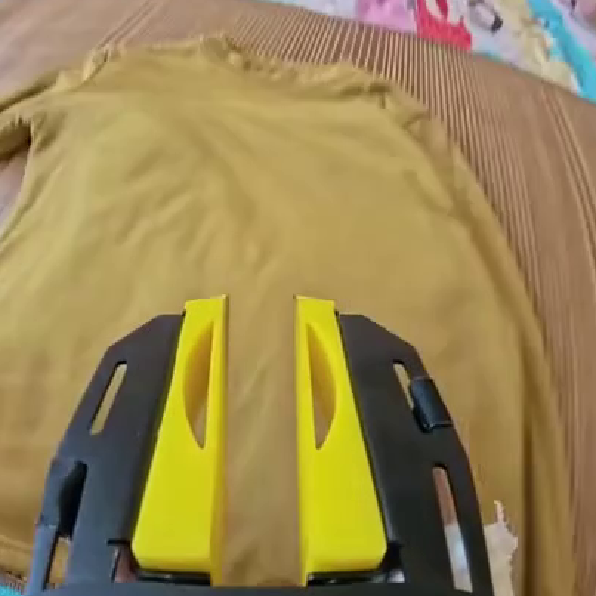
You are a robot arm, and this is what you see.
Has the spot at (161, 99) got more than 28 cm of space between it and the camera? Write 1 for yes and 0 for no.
1
